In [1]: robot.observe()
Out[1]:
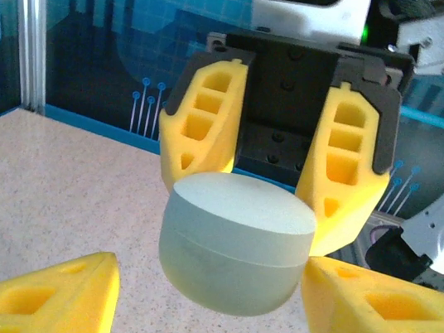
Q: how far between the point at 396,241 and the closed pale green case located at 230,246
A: The segment joining the point at 396,241 and the closed pale green case located at 230,246 has a length of 41.5 centimeters.
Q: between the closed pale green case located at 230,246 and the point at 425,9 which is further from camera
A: Out of the closed pale green case located at 230,246 and the point at 425,9, the one further from the camera is the point at 425,9.
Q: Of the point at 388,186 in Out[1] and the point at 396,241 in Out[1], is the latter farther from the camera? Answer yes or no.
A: no
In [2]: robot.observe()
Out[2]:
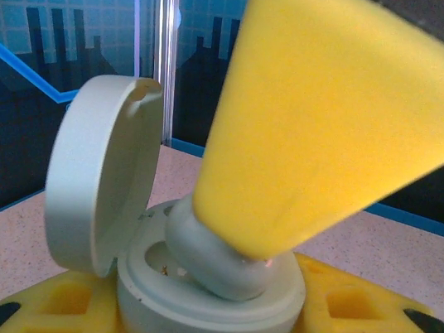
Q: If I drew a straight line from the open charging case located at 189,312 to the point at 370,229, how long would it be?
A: Straight-line distance, the open charging case located at 189,312 to the point at 370,229: 57.5 centimeters.
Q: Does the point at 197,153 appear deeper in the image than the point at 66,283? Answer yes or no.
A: yes
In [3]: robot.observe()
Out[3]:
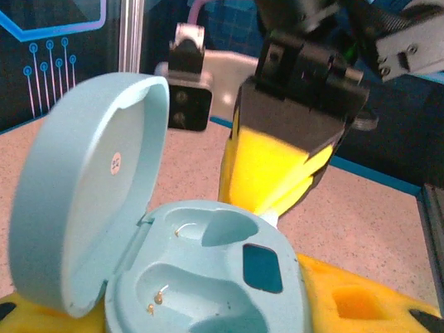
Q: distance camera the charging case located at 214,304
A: Measured from the camera, the charging case located at 214,304 is 6.3 centimeters away.
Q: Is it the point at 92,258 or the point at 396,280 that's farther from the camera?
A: From the camera's viewpoint, the farther of the point at 92,258 and the point at 396,280 is the point at 396,280.
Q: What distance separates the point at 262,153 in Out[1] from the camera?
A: Along the camera's viewing axis, the point at 262,153 in Out[1] is 17.8 centimeters out.
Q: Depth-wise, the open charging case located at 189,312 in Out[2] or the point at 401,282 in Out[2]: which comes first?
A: Comparing the open charging case located at 189,312 in Out[2] with the point at 401,282 in Out[2], the nearer to the camera is the open charging case located at 189,312 in Out[2].
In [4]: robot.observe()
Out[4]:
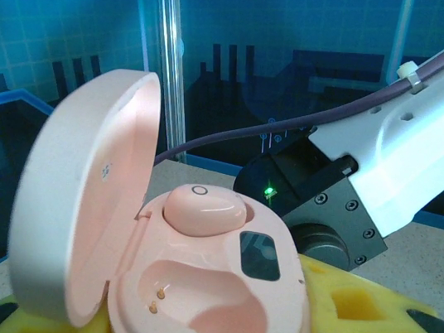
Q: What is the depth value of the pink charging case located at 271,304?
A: The distance from the camera to the pink charging case located at 271,304 comes out to 6.0 centimeters.
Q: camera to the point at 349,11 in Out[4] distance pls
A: From where the picture was taken, the point at 349,11 in Out[4] is about 60.0 centimeters away.
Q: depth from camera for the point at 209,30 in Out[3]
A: The distance from the camera to the point at 209,30 in Out[3] comes out to 70.2 centimeters.
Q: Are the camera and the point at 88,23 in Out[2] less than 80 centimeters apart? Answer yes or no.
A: yes
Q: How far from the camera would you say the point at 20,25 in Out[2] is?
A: Judging by eye, the point at 20,25 in Out[2] is 45.5 centimeters from the camera.
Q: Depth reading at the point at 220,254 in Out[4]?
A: The distance from the camera to the point at 220,254 in Out[4] comes out to 7.0 centimeters.
